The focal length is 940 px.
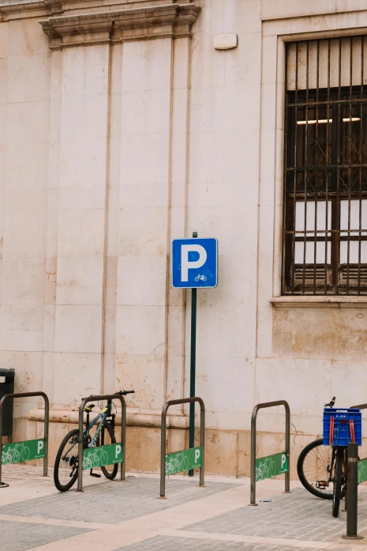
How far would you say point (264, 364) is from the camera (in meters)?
12.3

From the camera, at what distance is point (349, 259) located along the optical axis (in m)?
12.3

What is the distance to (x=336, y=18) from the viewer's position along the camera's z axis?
12.3 m

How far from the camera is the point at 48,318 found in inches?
532

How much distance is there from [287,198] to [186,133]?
165cm

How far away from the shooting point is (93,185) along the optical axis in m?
13.3

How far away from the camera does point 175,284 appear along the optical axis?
12315 millimetres

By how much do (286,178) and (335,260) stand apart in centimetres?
128

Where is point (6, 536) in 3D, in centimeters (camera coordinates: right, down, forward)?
(-162, 238, 868)

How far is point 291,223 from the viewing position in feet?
41.4

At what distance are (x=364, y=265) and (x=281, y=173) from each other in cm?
163

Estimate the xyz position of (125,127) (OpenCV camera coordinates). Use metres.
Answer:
(-0.82, -2.06, 13.18)

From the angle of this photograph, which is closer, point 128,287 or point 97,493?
point 97,493

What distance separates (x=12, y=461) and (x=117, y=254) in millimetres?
3217

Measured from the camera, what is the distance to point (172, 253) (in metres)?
12.4

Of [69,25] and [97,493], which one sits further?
[69,25]

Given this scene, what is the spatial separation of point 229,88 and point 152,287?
2.89m

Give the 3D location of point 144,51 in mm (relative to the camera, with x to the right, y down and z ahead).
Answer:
(-538, -3109, 13124)

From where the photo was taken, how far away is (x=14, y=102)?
552 inches

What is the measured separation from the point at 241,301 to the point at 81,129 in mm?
3410
